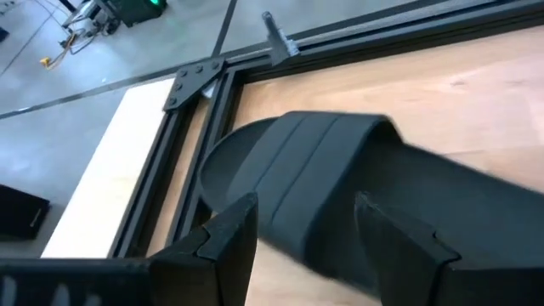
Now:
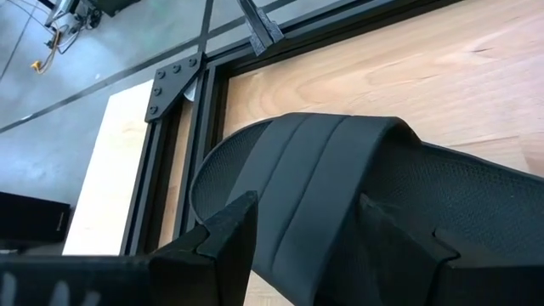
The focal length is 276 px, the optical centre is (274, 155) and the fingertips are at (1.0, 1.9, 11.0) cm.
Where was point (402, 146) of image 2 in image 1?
[386, 143]
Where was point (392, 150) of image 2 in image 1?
[377, 146]
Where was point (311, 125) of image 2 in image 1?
[310, 123]
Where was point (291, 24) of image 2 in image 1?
[308, 44]
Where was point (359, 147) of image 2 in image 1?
[349, 141]
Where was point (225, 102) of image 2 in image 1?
[238, 103]
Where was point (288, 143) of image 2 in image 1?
[290, 137]
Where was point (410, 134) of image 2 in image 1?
[393, 135]
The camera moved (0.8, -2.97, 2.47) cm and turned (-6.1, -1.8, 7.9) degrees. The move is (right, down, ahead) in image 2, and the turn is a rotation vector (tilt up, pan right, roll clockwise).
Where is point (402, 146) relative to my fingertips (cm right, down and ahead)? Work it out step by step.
Match in image 1: (386, 143)
Lens distortion: small
Corrected for the turn = (386, 143) rotated by (6.1, 1.8, -7.9) degrees = (393, 97)
Parallax in y = 97 - 146 = -49 px
Pixels from centre = 97 - 155 = -58 px
Depth = (focal length × move down - pixels from centre × move ahead) / parallax = (276 × (-2.97) - (-58) × 2.47) / (-49) = (-819.72 - (-143.26)) / (-49) = -676.46 / (-49) = 13.8 cm
Right of the camera = (x - centre x) × depth / focal length = (402 - 274) × 13.8 / 276 = 6.4 cm
Down from the camera = (y - centre y) × depth / focal length = (146 - 155) × 13.8 / 276 = -0.5 cm
Offset = (right, down, depth) - fingertips = (6.4, -0.5, 13.8) - (1.0, 1.9, 11.0) = (5.4, -2.4, 2.8) cm
If I closed now, would that point be between the fingertips? no
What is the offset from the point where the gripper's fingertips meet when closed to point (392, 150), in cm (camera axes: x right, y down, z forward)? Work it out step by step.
Match in image 1: (377, 146)
Lens distortion: small
Corrected for the turn = (377, 146) rotated by (6.1, 1.8, -7.9) degrees = (384, 101)
Parallax in y = 101 - 150 = -49 px
Pixels from centre = 101 - 155 = -54 px
Depth = (focal length × move down - pixels from centre × move ahead) / parallax = (276 × (-2.97) - (-54) × 2.47) / (-49) = (-819.72 - (-133.38)) / (-49) = -686.34 / (-49) = 14.0 cm
Right of the camera = (x - centre x) × depth / focal length = (392 - 274) × 14.0 / 276 = 6.0 cm
Down from the camera = (y - centre y) × depth / focal length = (150 - 155) × 14.0 / 276 = -0.3 cm
Offset = (right, down, depth) - fingertips = (6.0, -0.3, 14.0) - (1.0, 1.9, 11.0) = (5.0, -2.2, 3.0) cm
If I closed now, would that point be between the fingertips? no
